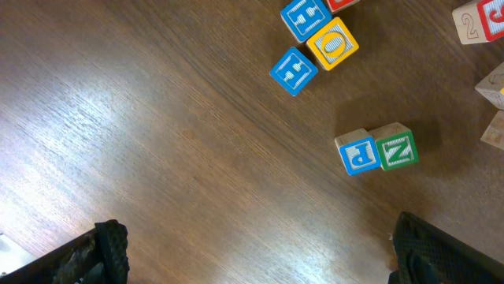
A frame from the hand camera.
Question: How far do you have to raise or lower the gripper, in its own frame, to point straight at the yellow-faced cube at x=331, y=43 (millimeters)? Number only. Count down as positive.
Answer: -53

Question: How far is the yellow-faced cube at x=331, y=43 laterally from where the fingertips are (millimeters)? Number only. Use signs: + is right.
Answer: 64

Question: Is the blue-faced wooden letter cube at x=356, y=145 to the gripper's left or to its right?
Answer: right

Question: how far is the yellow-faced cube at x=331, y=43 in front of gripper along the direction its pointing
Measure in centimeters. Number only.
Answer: 14.8

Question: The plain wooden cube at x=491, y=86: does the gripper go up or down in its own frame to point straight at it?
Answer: up

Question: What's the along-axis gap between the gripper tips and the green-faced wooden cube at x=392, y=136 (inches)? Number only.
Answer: 5.0

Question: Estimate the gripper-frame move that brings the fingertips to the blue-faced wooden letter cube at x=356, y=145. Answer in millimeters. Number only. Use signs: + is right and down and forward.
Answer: (92, 29, 130)

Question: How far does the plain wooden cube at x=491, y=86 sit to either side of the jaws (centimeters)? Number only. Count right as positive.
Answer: 19.3

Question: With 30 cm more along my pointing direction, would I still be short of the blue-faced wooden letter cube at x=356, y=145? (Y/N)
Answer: N.

